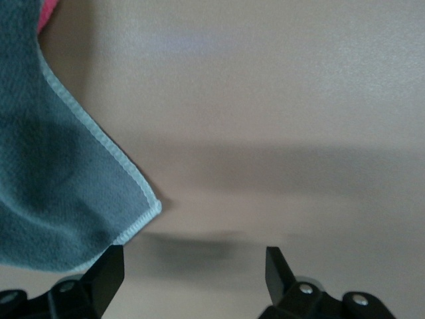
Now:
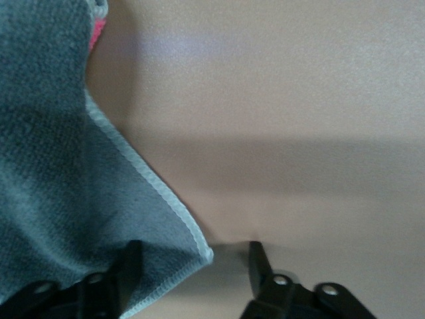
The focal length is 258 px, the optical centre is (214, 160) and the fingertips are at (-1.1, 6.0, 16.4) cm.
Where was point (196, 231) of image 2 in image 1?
[145, 187]
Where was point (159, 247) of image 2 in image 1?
[112, 204]
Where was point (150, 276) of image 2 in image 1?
[107, 231]
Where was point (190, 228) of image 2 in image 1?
[140, 185]
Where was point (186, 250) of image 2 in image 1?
[138, 206]
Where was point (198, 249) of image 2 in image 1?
[148, 203]
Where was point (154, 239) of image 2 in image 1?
[108, 197]
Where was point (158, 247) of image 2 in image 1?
[112, 204]
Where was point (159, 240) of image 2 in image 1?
[113, 198]
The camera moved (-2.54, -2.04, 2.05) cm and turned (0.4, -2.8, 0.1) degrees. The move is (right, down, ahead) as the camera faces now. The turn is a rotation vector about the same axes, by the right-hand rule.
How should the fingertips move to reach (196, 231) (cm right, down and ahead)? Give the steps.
In image 1: (145, 187)
Lens distortion: small
With the camera's turn undone = (145, 187) rotated by (-0.4, 2.8, -0.1) degrees = (158, 189)
Parallax in y = 189 - 231 = -42 px
Pixels from centre = 189 - 160 = 29 px
Depth = (focal length · move down - pixels from centre · move ahead) / parallax = (258 · (-2.04) - 29 · 2.05) / (-42) = (-526.32 - 59.45) / (-42) = -585.77 / (-42) = 13.9 cm
Right of the camera = (x - centre x) · depth / focal length = (196 - 214) · 13.9 / 258 = -1.0 cm
Down from the camera = (y - centre y) · depth / focal length = (231 - 160) · 13.9 / 258 = 3.8 cm
From the fingertips = (right, down, depth) - fingertips = (-1.0, 3.8, 13.9) - (-1.1, 6.0, 16.4) = (0.1, -2.2, -2.5) cm
Is that point where the fingertips would close? no
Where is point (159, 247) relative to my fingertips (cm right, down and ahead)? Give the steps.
In image 1: (112, 204)
Lens distortion: small
With the camera's turn undone = (112, 204) rotated by (-0.4, 2.8, -0.1) degrees = (126, 205)
Parallax in y = 205 - 247 = -42 px
Pixels from centre = 205 - 160 = 45 px
Depth = (focal length · move down - pixels from centre · move ahead) / parallax = (258 · (-2.04) - 45 · 2.05) / (-42) = (-526.32 - 92.25) / (-42) = -618.57 / (-42) = 14.7 cm
Right of the camera = (x - centre x) · depth / focal length = (159 - 214) · 14.7 / 258 = -3.1 cm
Down from the camera = (y - centre y) · depth / focal length = (247 - 160) · 14.7 / 258 = 5.0 cm
From the fingertips = (right, down, depth) - fingertips = (-3.1, 5.0, 14.7) - (-1.1, 6.0, 16.4) = (-2.0, -1.0, -1.7) cm
Is that point where the fingertips would close? maybe
